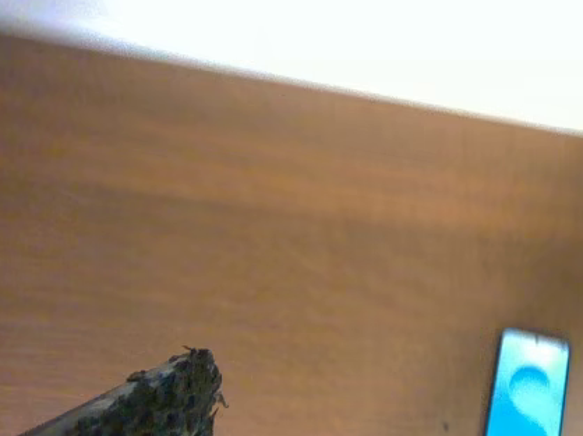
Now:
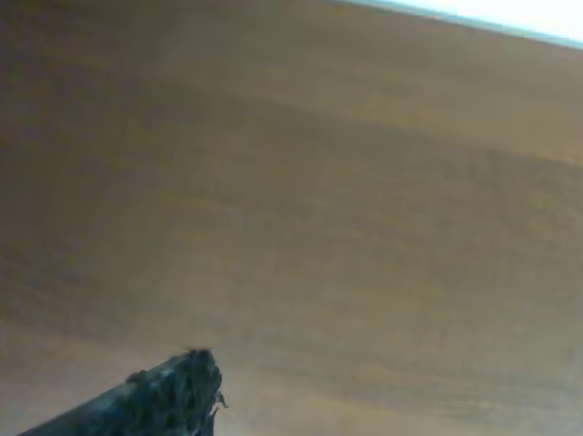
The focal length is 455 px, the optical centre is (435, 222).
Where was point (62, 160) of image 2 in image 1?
out of view
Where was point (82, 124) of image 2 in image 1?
out of view
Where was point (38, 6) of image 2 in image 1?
out of view
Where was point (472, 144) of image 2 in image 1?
[328, 213]
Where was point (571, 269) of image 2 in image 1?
[440, 336]
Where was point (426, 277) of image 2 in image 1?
[285, 367]
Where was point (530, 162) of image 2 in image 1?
[391, 227]
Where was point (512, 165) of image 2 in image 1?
[372, 232]
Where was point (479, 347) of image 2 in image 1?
out of view
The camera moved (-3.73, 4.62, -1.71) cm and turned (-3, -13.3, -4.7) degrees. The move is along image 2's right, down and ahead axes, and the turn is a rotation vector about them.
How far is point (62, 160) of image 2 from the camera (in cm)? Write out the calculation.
Match in image 1: out of view, so can't triangulate
Depth: about 47.0 cm
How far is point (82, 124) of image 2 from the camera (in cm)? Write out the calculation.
Match in image 1: out of view, so can't triangulate
Depth: about 47.9 cm
